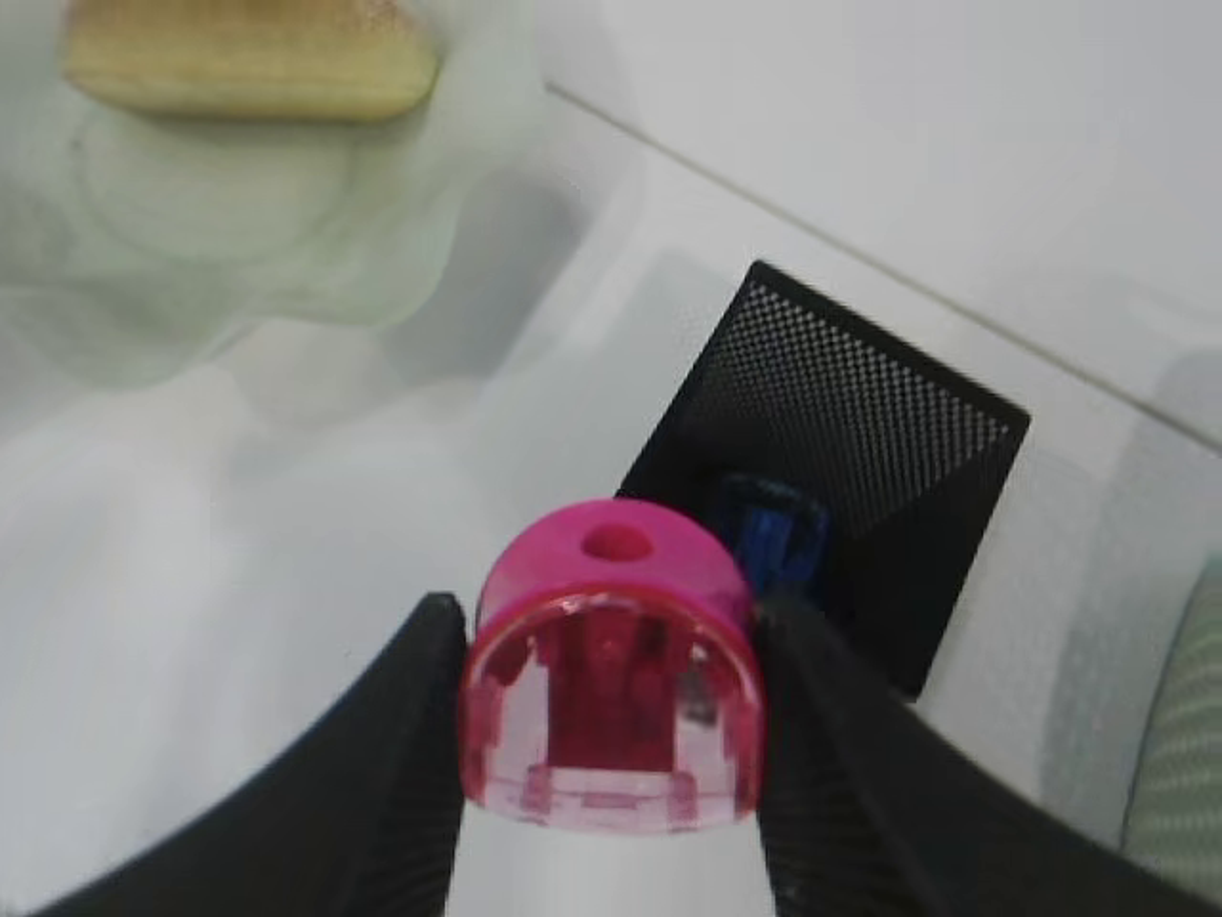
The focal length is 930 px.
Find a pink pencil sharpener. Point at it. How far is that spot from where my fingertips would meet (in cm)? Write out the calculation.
Where the fingertips would meet: at (605, 618), depth ≈ 12.1 cm
Pink pencil sharpener: at (613, 696), depth ≈ 10.7 cm
Ahead = object depth - fingertip depth = 10.7 - 12.1 = -1.4 cm
Right of the fingertips ≈ 0.1 cm
Down from the fingertips ≈ 0.6 cm
Total distance = √(ahead² + right² + down²) = √((-1.4)² + 0.1² + 0.6²) = 1.5 cm
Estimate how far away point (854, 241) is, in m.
0.356
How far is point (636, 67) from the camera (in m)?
0.375
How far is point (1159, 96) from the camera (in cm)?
40.1
